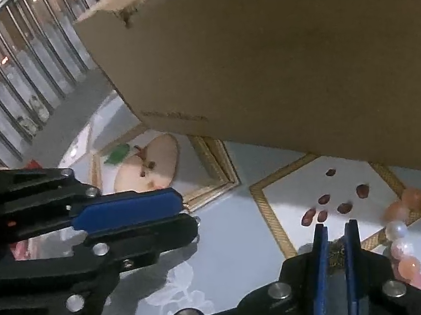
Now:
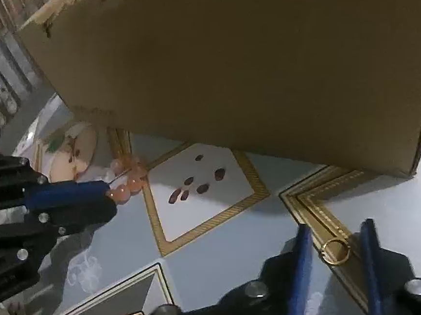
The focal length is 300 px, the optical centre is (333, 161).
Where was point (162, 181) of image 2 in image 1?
[287, 199]
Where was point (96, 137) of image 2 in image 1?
[175, 148]
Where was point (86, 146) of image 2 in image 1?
[163, 158]
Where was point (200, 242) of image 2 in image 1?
hidden
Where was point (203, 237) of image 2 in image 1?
hidden
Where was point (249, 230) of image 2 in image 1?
[411, 251]
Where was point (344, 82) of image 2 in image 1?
out of view
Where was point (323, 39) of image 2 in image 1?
out of view
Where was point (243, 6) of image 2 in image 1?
out of view
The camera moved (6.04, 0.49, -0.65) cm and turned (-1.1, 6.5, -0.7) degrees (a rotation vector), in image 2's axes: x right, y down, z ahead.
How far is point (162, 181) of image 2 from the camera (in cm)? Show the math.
Match in image 1: (287, 199)
Lens distortion: too large to triangulate
Estimated depth ~ 15.9 cm
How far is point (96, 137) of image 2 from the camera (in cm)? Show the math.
Match in image 1: (175, 148)
Lens distortion: too large to triangulate
Estimated depth ~ 19.2 cm
